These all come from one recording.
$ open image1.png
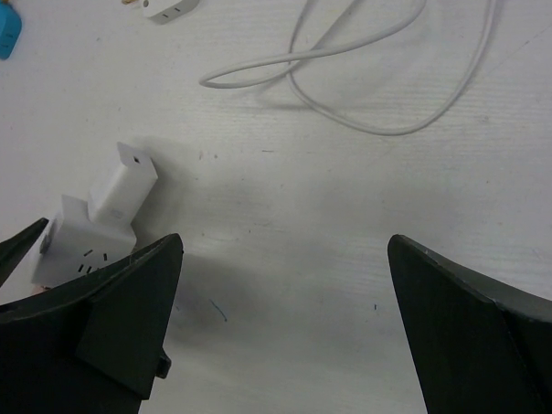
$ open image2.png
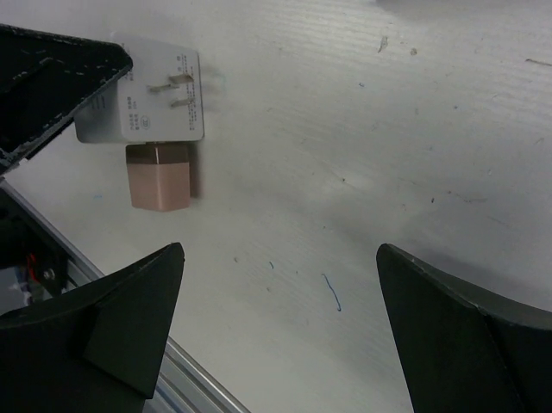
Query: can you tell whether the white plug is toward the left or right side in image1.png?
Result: left
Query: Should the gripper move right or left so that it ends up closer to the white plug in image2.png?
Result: left
